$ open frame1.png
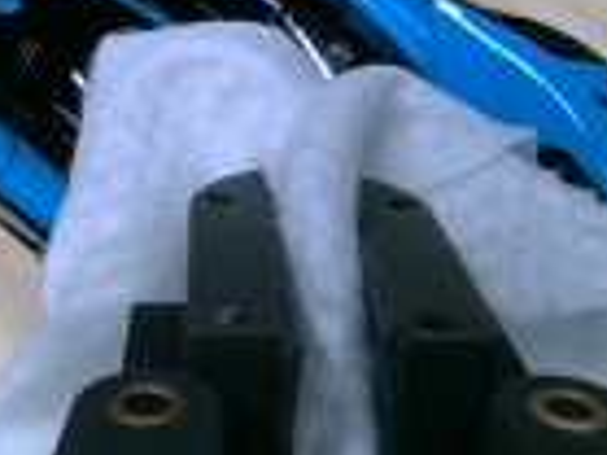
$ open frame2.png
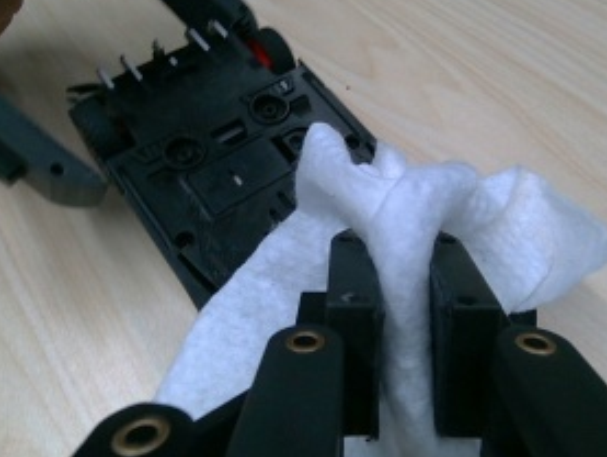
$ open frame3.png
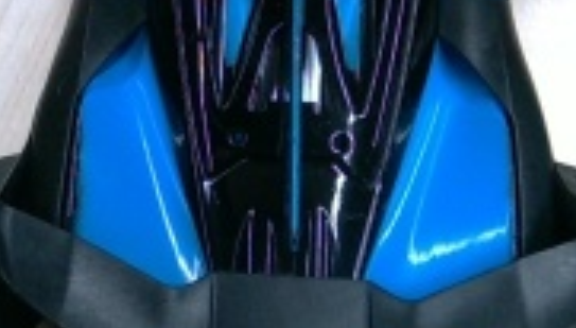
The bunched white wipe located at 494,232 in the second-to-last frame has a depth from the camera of 97 millimetres.
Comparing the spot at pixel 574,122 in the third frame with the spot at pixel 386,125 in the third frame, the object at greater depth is the spot at pixel 574,122 in the third frame.
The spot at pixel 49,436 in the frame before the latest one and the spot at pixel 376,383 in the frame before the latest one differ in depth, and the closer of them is the spot at pixel 376,383 in the frame before the latest one.
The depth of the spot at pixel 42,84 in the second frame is 222 millimetres.
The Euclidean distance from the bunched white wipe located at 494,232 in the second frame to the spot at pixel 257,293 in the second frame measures 50 millimetres.
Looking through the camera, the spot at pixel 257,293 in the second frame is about 96 millimetres away.
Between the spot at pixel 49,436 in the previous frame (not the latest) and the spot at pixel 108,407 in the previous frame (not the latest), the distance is 16 millimetres.
